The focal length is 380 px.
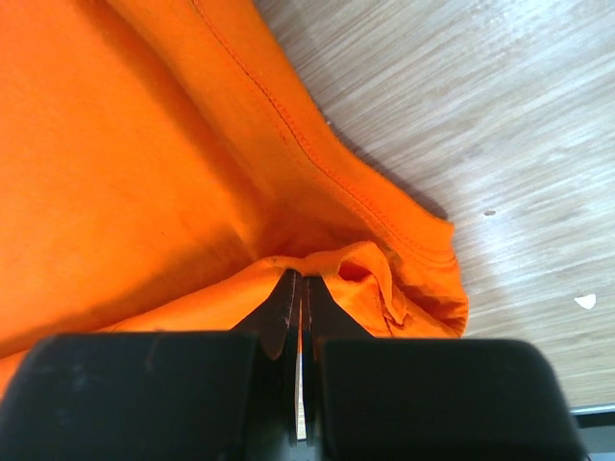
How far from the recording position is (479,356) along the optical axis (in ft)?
0.110

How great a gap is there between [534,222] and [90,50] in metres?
0.182

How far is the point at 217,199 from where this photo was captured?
16.3 centimetres

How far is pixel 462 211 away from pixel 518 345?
0.135 metres

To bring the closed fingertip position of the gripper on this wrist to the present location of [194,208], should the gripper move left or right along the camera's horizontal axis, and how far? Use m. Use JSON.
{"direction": "left", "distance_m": 0.049}

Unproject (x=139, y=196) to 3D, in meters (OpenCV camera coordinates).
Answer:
(-0.077, -0.015, 0.170)

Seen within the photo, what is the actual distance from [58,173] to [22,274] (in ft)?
0.324

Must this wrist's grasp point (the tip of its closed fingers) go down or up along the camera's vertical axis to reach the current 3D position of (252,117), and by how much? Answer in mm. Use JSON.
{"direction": "up", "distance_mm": 58}

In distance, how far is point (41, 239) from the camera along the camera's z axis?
199 millimetres

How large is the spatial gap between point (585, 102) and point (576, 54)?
18 mm

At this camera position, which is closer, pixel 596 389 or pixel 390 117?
pixel 390 117

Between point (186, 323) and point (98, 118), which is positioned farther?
point (186, 323)

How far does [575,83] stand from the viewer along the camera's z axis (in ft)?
0.386

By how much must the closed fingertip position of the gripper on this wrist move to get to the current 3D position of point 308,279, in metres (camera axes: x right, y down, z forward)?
(0.003, -0.001, -0.020)

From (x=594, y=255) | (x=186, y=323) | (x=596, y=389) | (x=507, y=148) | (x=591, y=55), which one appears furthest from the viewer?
(x=596, y=389)

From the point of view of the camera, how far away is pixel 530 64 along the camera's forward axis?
115 mm

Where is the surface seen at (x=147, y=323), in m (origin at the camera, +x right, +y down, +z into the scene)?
(-0.095, 0.055, 0.220)

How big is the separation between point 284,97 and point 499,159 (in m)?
0.083

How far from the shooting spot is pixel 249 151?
0.146 metres

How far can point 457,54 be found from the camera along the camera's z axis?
0.377ft

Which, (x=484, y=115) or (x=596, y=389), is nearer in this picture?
(x=484, y=115)

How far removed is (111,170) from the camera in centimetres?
16.1

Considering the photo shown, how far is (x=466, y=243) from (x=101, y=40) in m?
0.165

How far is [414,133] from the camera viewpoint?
136 mm

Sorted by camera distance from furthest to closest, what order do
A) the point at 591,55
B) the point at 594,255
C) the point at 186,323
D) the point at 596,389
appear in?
1. the point at 596,389
2. the point at 186,323
3. the point at 594,255
4. the point at 591,55

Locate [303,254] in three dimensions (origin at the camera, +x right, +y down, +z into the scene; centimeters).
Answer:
(-0.3, 1.2, 17.6)

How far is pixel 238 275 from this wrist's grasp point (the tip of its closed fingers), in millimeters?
47
